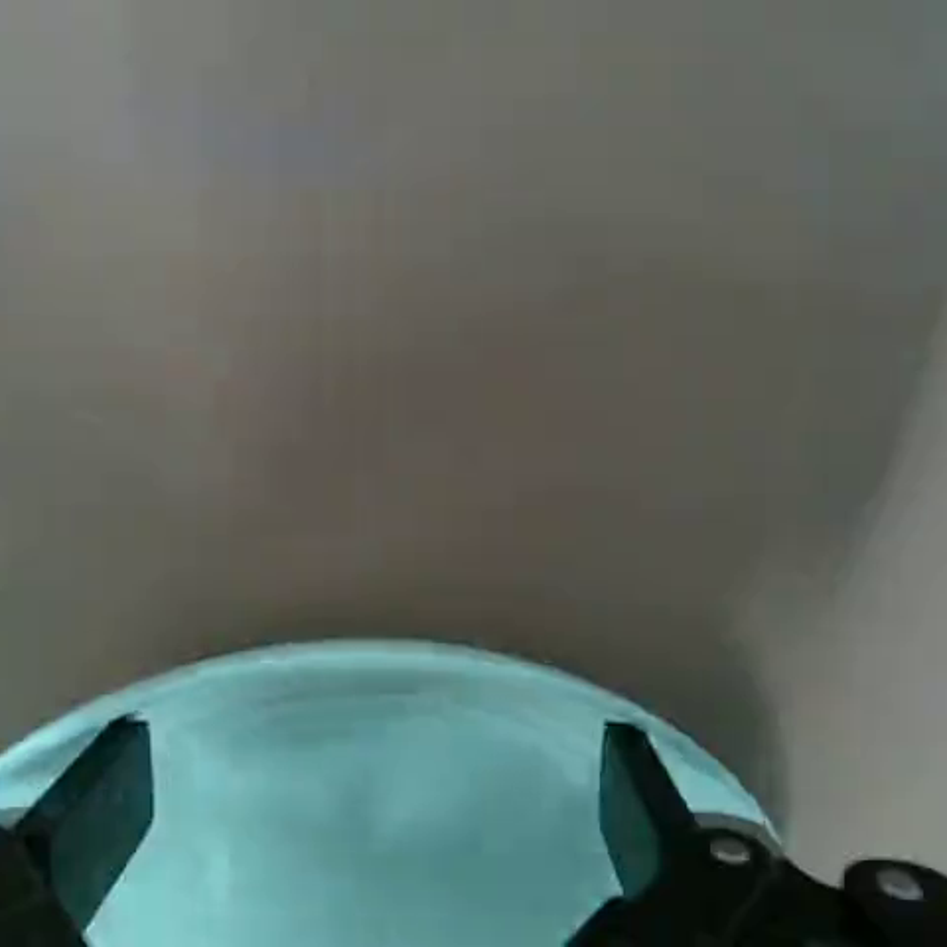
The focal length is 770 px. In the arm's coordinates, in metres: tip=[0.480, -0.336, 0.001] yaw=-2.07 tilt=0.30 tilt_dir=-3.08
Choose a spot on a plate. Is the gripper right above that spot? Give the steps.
Plate: at (379, 758)
Spot straight below the gripper: (381, 732)
Gap right in the image ~ -0.001 m
Gap up in the image ~ -0.005 m
Image right, in the arm's axes = (cos(yaw), sin(yaw)) = (cos(-2.07), sin(-2.07)) = (-0.479, -0.878)
Image up, in the arm's axes = (-sin(yaw), cos(yaw)) = (0.878, -0.479)
Move = gap right * image right + gap up * image up = -0.001 * (-0.479, -0.878) + (-0.005) * (0.878, -0.479) = (-0.004, 0.003) m
Target = tip + move = (0.480, -0.336) + (-0.004, 0.003) = (0.476, -0.333) m
Distance to move = sqrt((-0.004)**2 + 0.003**2) = 0.005 m
Lined up (within 0.02 m)? 0.005 < 0.02, so yes
